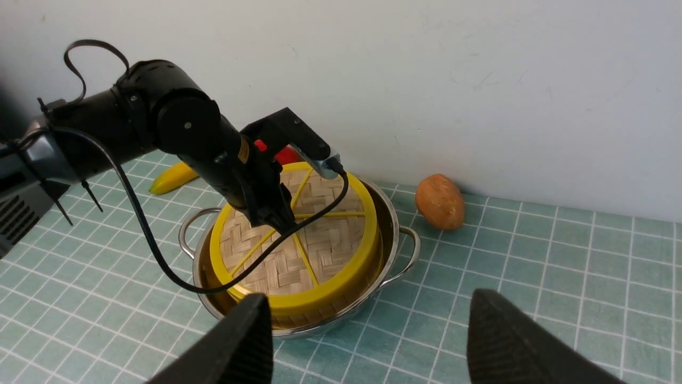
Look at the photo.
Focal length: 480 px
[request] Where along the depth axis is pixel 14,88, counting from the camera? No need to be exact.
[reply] The depth is 41 inches.
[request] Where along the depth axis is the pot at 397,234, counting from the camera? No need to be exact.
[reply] The depth is 24 inches.
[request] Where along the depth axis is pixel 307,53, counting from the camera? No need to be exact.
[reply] The depth is 26 inches.
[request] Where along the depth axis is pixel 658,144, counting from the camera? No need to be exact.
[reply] The depth is 22 inches.
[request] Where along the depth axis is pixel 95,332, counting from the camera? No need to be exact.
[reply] The depth is 27 inches.
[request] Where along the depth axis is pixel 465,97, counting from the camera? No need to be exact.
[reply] The depth is 24 inches.
